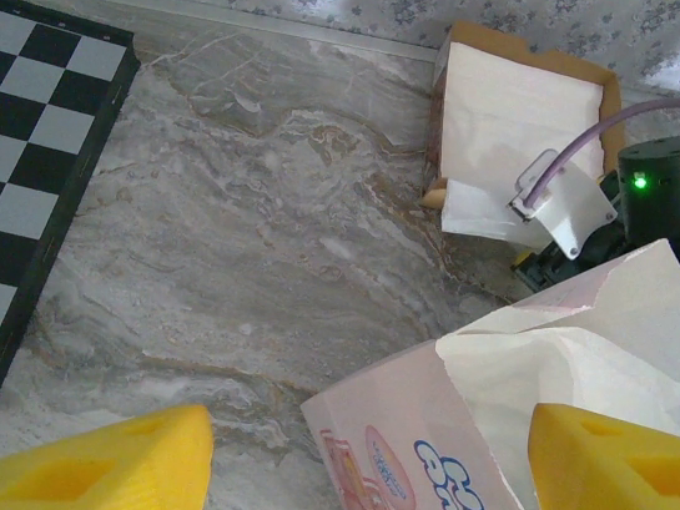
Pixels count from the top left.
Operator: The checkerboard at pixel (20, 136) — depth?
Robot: 0.414 m.
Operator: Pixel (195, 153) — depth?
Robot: 0.485 m.
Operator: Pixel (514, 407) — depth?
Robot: 0.219 m.
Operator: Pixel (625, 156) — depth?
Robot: 0.301 m.
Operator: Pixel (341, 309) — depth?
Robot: 0.460 m.
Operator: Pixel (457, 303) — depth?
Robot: 0.485 m.
